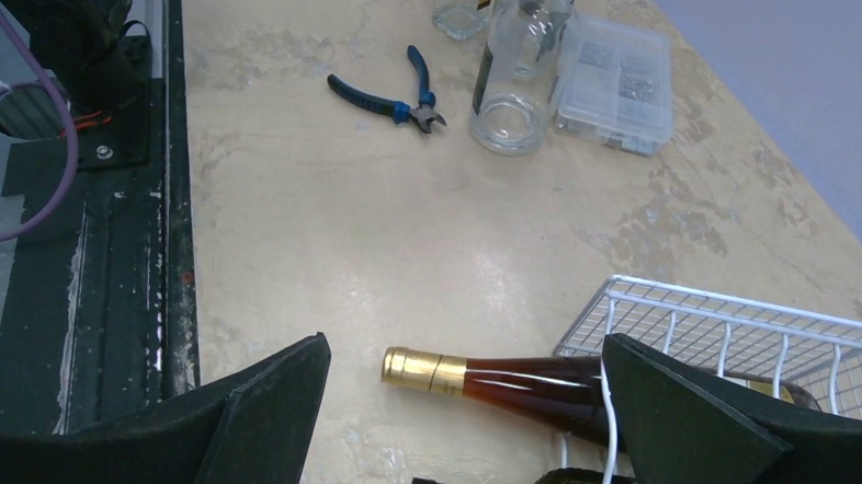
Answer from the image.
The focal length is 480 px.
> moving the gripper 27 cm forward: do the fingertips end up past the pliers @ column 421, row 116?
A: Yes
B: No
B
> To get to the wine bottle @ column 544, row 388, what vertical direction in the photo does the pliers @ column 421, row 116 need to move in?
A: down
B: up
A
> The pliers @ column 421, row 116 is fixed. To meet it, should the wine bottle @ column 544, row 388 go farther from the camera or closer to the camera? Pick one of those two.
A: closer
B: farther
B
